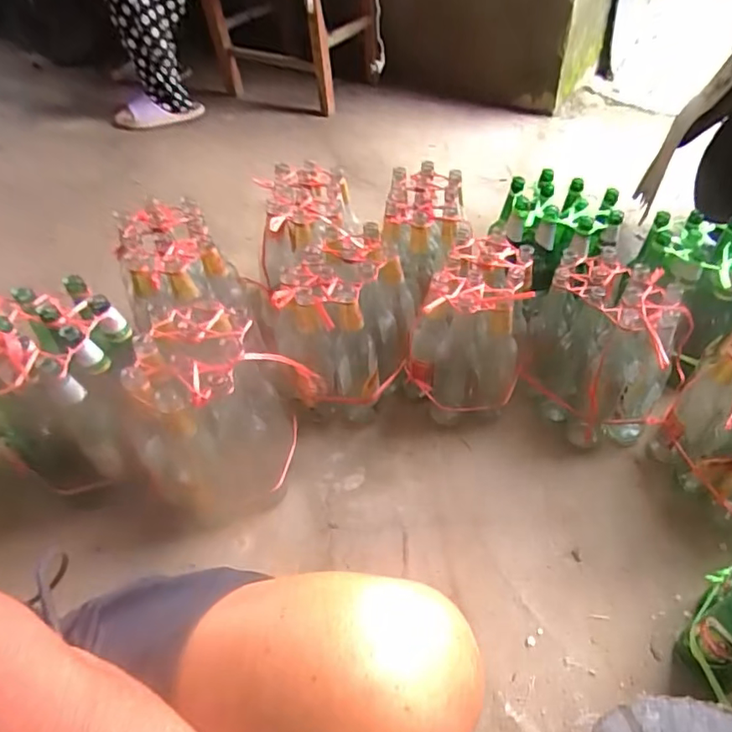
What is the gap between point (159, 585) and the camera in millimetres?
303

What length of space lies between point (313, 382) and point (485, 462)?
13.08 inches

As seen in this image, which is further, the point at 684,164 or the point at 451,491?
the point at 684,164

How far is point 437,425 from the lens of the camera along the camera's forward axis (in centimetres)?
96.8

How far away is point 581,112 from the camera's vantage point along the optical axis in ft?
6.505

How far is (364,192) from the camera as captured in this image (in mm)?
1735

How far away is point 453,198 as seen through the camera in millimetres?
1058

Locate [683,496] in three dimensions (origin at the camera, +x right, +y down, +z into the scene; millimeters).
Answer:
(554, 225, 813)

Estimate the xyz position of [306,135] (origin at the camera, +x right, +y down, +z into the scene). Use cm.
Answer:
(-18.0, -80.2, 208.7)

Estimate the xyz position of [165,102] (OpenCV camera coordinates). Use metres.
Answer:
(-0.644, -0.867, 2.085)

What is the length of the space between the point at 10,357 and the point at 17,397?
5.5cm

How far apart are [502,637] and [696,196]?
1.201m

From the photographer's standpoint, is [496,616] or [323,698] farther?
[496,616]

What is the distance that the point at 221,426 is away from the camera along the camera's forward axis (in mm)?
837

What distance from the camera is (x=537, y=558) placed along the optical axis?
757 millimetres

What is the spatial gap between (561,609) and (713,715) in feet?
1.022

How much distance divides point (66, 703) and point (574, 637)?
66.6 centimetres

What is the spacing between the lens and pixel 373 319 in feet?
3.162

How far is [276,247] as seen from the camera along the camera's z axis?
42.91 inches

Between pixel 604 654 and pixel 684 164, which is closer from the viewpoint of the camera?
pixel 604 654

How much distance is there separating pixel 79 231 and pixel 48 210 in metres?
0.177

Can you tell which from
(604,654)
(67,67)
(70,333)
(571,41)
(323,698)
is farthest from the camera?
(67,67)

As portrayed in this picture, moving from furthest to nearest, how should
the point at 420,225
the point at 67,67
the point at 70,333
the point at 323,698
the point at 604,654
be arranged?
the point at 67,67, the point at 420,225, the point at 70,333, the point at 604,654, the point at 323,698
